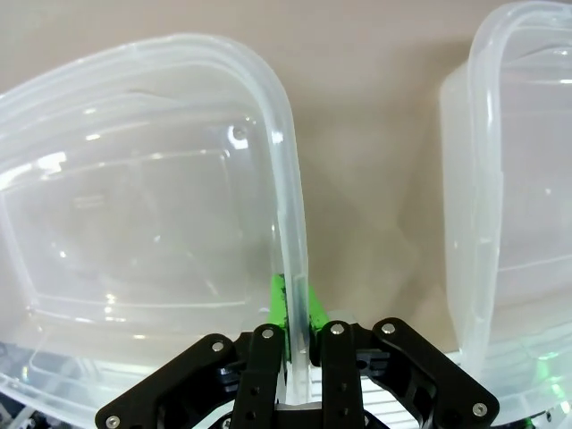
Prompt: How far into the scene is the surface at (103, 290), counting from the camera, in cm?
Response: 23.9 centimeters.

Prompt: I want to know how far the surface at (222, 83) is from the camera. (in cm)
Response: 18.0 centimeters.

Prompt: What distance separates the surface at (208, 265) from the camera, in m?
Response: 0.220 meters.

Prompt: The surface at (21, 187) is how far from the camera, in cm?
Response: 21.8 centimeters.

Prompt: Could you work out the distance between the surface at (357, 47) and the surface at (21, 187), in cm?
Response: 29.1 centimeters.

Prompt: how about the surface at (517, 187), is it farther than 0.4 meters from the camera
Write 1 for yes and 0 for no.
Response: 0

